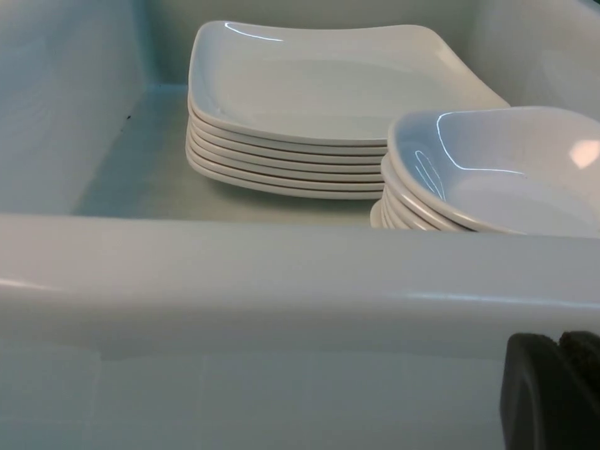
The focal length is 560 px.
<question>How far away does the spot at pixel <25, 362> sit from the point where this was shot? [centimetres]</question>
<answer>13.2 cm</answer>
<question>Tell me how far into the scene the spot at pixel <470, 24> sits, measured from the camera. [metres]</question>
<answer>0.572 m</answer>
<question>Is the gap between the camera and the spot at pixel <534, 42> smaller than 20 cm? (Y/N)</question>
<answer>N</answer>
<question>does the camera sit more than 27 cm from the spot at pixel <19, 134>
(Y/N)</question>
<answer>Y</answer>
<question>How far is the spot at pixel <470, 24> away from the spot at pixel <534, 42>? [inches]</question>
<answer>5.4 in</answer>
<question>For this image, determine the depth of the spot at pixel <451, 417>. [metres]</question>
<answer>0.137 m</answer>
